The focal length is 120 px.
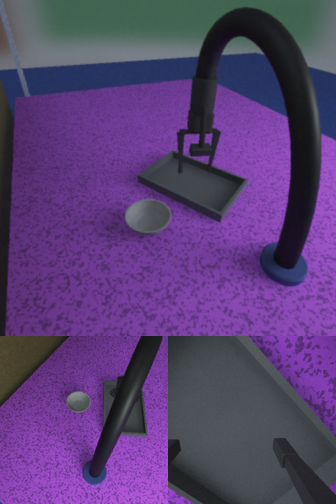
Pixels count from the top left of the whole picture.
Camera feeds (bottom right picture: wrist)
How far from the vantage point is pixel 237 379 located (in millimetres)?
133

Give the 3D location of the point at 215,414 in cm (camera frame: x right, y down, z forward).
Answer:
(-4.5, -0.6, 14.2)

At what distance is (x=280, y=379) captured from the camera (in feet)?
0.383

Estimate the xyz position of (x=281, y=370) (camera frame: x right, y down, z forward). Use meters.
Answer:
(0.033, -0.056, 0.139)

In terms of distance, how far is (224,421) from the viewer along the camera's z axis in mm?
146

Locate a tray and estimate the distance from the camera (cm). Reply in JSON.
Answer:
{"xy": [215, 417], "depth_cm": 14.3}

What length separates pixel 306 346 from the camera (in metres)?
0.135

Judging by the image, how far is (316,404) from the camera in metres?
0.156

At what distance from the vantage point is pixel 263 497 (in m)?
0.187

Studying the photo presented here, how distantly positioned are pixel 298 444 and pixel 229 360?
0.133 metres

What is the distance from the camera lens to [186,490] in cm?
14.5

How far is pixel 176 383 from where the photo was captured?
12.7 cm

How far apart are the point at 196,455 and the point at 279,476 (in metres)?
0.120

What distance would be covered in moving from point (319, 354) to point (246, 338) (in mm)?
86
